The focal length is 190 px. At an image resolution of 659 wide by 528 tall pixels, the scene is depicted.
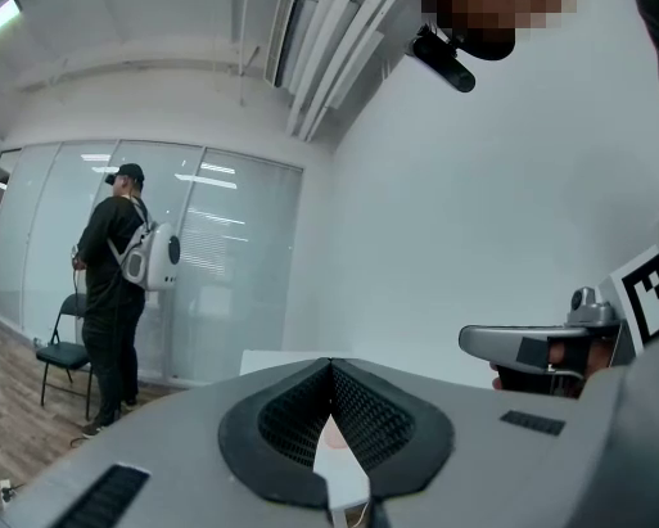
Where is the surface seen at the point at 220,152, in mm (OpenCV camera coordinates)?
(-1106, -1138, 1664)

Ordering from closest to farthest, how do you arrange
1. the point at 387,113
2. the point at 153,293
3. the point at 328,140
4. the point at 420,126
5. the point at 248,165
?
1. the point at 420,126
2. the point at 387,113
3. the point at 153,293
4. the point at 248,165
5. the point at 328,140

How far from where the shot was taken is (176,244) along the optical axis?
1.012 m

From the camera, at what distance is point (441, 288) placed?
2.075 ft

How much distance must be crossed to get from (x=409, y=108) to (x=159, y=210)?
6.978 feet

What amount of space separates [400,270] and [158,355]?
210.4cm

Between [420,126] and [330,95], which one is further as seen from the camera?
[330,95]

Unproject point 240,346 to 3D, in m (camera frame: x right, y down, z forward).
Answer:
(-0.818, 0.762, 1.630)

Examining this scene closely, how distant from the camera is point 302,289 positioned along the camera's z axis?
186.5 centimetres

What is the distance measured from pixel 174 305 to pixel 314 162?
200.5 cm

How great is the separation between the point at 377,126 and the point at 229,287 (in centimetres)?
177.4

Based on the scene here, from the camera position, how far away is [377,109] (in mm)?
1205

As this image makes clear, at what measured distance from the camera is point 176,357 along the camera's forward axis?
4.608 feet

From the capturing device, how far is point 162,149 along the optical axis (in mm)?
1443

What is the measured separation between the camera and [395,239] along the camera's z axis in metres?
0.917

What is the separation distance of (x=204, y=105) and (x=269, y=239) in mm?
1754

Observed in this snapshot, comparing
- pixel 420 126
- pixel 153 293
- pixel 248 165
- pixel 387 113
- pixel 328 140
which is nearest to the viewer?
pixel 420 126

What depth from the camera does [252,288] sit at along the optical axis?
5.615 ft

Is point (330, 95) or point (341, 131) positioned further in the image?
point (341, 131)

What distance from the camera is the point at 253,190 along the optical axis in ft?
5.810

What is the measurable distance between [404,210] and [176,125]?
2.407m

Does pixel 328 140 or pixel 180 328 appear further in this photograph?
pixel 328 140

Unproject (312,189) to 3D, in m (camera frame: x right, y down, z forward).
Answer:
(-0.176, -0.790, 1.977)
